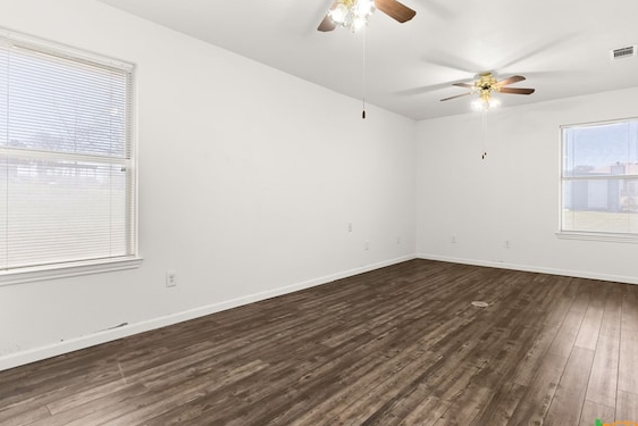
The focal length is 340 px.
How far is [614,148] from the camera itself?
485 centimetres

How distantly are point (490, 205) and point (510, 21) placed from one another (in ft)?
12.0

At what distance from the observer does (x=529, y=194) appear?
18.0 ft

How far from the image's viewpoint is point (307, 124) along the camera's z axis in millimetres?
4476

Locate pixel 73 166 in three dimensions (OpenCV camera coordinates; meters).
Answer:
(-1.93, -0.37, 2.68)

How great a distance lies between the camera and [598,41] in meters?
3.22

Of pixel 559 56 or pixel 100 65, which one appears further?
pixel 559 56

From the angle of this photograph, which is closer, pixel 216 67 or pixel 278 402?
pixel 278 402

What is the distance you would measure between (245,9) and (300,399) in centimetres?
295

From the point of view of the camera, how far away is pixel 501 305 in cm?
374

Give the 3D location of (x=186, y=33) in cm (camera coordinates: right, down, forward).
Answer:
(-125, -171, 320)

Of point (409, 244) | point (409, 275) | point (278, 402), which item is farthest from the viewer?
point (409, 244)

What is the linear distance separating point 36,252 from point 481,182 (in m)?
6.14

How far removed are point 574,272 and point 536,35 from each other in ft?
12.4

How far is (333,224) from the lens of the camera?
4.89 metres

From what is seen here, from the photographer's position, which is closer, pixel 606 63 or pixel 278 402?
pixel 278 402

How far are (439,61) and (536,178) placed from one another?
116 inches

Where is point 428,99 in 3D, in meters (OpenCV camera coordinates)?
(1.73, -1.79, 5.26)

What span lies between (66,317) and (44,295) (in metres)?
0.23

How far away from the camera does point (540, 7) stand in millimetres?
2664

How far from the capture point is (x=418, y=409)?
189 cm

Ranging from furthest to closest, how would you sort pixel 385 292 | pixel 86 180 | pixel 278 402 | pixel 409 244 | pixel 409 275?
1. pixel 409 244
2. pixel 409 275
3. pixel 385 292
4. pixel 86 180
5. pixel 278 402

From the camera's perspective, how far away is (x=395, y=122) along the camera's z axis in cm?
614
